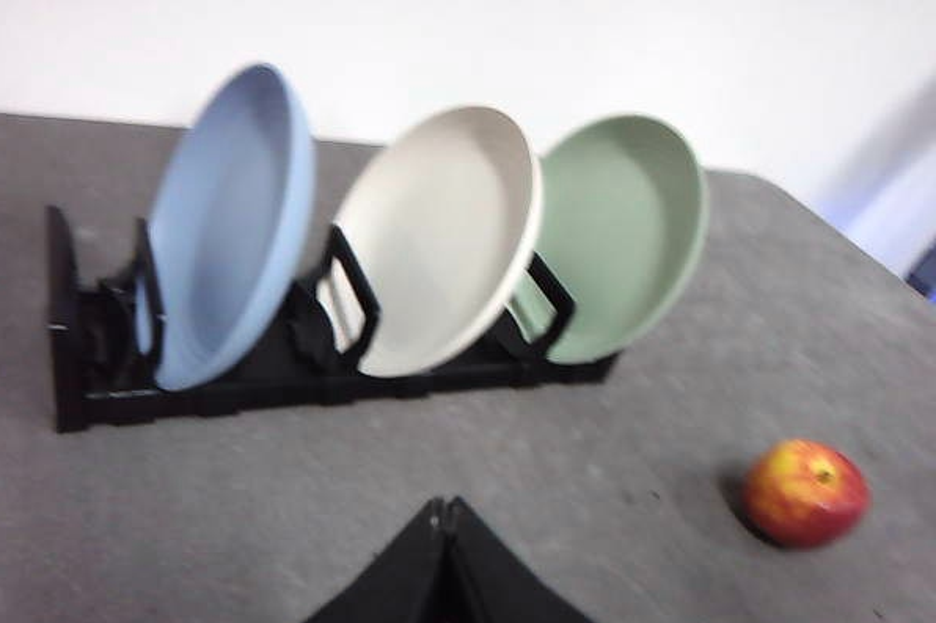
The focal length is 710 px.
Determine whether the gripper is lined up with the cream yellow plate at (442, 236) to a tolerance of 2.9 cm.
Yes
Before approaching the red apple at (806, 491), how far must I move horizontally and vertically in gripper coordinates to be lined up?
24.0 cm right; 16.6 cm down
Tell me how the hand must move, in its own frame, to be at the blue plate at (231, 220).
13.6 cm left; 0.6 cm up; 34.8 cm forward
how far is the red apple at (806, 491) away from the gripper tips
42.2 cm
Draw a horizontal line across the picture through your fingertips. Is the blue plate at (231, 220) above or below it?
Above
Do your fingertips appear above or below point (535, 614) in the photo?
Above
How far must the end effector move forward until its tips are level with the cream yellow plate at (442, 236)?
40.1 cm
